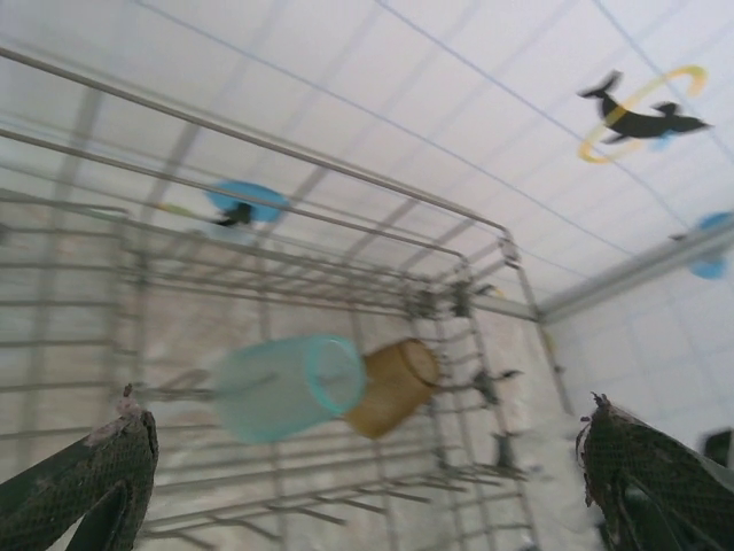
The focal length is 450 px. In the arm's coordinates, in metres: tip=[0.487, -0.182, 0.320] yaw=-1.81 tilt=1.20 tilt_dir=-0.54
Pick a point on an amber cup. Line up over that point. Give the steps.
Amber cup: pixel (397, 383)
Spot straight below the gripper: (91, 543)
Offset right in the picture ≈ 0.177 m
Offset up in the picture ≈ 0.118 m
Picture right, in the arm's axes = (cos(yaw), sin(yaw)) = (cos(-1.81), sin(-1.81)) = (-0.237, -0.972)
Picture up, in the arm's axes = (-sin(yaw), cos(yaw)) = (0.972, -0.237)
Move = offset right * picture right + offset up * picture up = 0.177 * (-0.237, -0.972) + 0.118 * (0.972, -0.237) = (0.073, -0.200) m
New position = tip + move = (0.487, -0.182) + (0.073, -0.200) = (0.560, -0.382) m
Distance to move = sqrt(0.073^2 + (-0.200)^2) = 0.213 m
Lined up already (within 0.02 m)? 0.213 >= 0.02, so no
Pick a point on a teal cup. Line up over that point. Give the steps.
Teal cup: pixel (281, 383)
Spot straight below the gripper: (91, 543)
Offset right in the picture ≈ 0.067 m
Offset up in the picture ≈ 0.088 m
Picture right, in the arm's axes = (cos(yaw), sin(yaw)) = (cos(-1.81), sin(-1.81)) = (-0.237, -0.972)
Picture up, in the arm's axes = (-sin(yaw), cos(yaw)) = (0.972, -0.237)
Move = offset right * picture right + offset up * picture up = 0.067 * (-0.237, -0.972) + 0.088 * (0.972, -0.237) = (0.070, -0.086) m
New position = tip + move = (0.487, -0.182) + (0.070, -0.086) = (0.557, -0.268) m
Distance to move = sqrt(0.070^2 + (-0.086)^2) = 0.111 m
Lined up already (within 0.02 m)? 0.111 >= 0.02, so no
